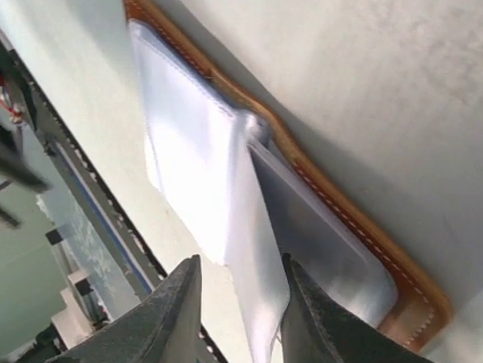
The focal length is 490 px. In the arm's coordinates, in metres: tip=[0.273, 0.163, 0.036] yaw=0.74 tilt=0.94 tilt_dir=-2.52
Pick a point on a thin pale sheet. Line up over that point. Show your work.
Thin pale sheet: at (247, 212)
Where the gripper would land: (268, 250)
Offset right in the image ~ -0.014 m
Offset up in the image ~ 0.004 m
Image right, in the arm's axes = (cos(yaw), sin(yaw)) = (cos(0.74), sin(0.74)) = (0.738, 0.674)
Image up, in the arm's axes = (-sin(yaw), cos(yaw)) = (-0.674, 0.738)
Move = offset right * image right + offset up * image up = -0.014 * (0.738, 0.674) + 0.004 * (-0.674, 0.738) = (-0.013, -0.006) m
Target = tip + move = (0.273, 0.163) + (-0.013, -0.006) = (0.260, 0.157) m
Distance to move = sqrt((-0.013)**2 + (-0.006)**2) = 0.014 m
Lined up already (within 0.02 m)? 0.014 < 0.02, so yes
